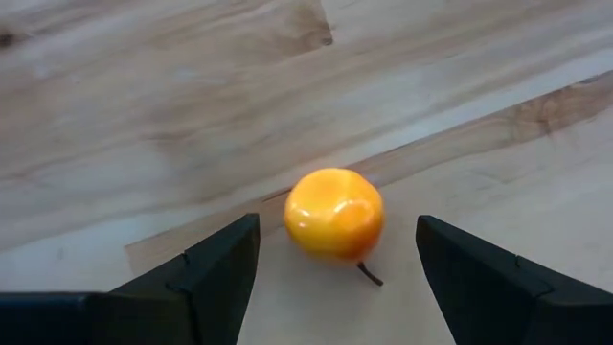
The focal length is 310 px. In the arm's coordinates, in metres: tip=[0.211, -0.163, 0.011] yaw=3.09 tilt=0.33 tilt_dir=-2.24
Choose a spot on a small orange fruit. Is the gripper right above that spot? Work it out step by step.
Small orange fruit: pixel (335, 213)
Spot straight below the gripper: (337, 229)
Offset right in the picture ≈ -0.005 m
Offset up in the picture ≈ 0.009 m
Picture right, in the arm's axes = (cos(yaw), sin(yaw)) = (cos(3.09), sin(3.09)) = (-0.999, 0.052)
Picture up, in the arm's axes = (-sin(yaw), cos(yaw)) = (-0.052, -0.999)
Move = offset right × picture right + offset up × picture up = -0.005 × (-0.999, 0.052) + 0.009 × (-0.052, -0.999) = (0.005, -0.009) m
Target = tip + move = (0.211, -0.163) + (0.005, -0.009) = (0.216, -0.172) m
Length of the move = √(0.005² + (-0.009)²) = 0.010 m
Lined up (within 0.02 m)? 0.010 < 0.02, so yes
